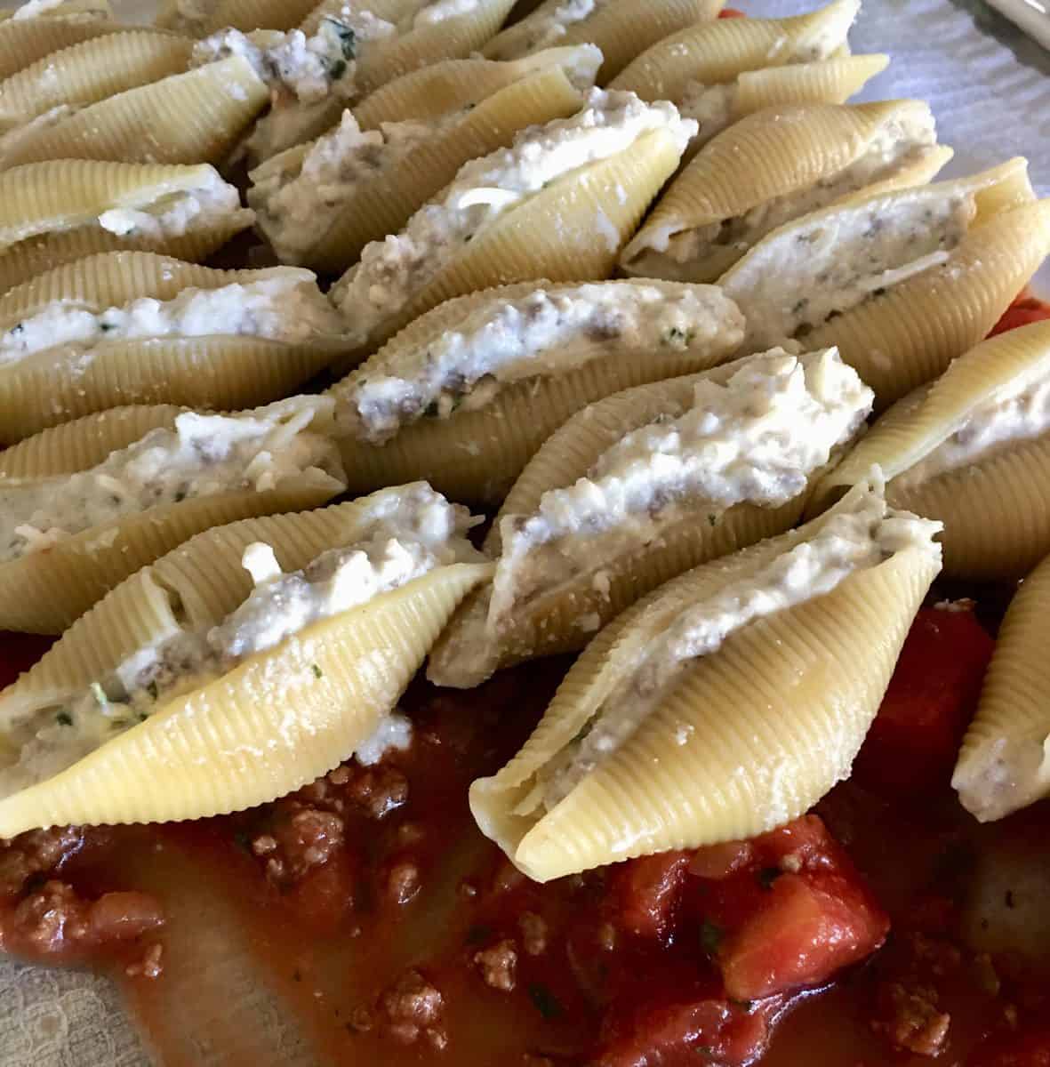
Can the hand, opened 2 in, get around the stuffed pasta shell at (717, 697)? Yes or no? yes
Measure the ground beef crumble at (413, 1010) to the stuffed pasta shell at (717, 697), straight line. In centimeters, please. My estimate is 4.8 cm.
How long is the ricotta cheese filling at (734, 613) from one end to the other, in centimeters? I'd put the ricotta cheese filling at (734, 613) at 4.8 cm.
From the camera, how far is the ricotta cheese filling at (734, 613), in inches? 7.3 in.
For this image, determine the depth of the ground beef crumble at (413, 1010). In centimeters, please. It's 18.8 cm away.
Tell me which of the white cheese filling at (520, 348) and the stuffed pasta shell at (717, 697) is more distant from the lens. Probably the white cheese filling.
